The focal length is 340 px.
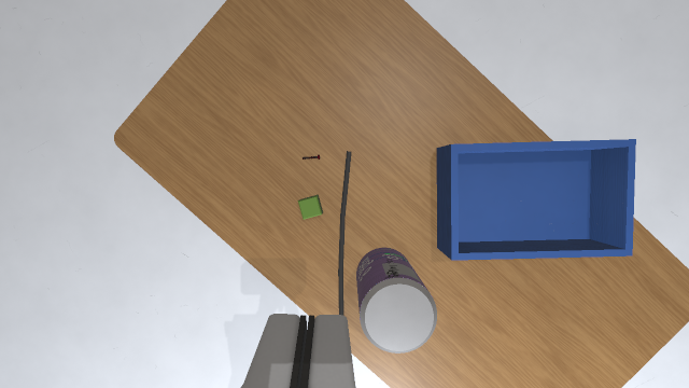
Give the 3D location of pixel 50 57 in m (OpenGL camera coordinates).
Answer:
(-0.343, 0.158, -0.394)

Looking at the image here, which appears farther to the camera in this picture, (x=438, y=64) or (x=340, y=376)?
(x=438, y=64)

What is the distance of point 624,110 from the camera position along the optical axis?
0.39 meters

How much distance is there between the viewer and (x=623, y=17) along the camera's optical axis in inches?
15.16

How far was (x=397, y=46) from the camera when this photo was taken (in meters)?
0.39

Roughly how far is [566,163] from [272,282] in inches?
14.66

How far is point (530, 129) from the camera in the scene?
1.289 ft

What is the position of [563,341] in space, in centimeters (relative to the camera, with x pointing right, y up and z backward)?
(26.5, -17.8, -40.9)

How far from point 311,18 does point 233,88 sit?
121 millimetres

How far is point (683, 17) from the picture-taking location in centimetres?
38.5

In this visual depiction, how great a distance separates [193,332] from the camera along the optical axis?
16.33 inches

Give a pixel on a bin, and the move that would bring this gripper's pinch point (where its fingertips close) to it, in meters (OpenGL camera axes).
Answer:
[536, 199], offset (0.235, 0.032, -0.296)

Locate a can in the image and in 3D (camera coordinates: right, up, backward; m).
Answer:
[393,302], at (0.041, -0.090, -0.283)

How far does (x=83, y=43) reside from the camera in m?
0.39

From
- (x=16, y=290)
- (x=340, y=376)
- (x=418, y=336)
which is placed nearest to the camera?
(x=340, y=376)

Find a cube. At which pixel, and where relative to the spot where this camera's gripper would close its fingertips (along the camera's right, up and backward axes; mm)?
[310, 207], offset (-27, 23, -280)

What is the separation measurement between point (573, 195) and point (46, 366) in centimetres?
67.0

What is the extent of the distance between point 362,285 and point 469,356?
0.20 metres

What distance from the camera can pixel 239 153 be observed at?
1.305 feet

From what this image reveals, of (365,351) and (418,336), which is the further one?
(365,351)
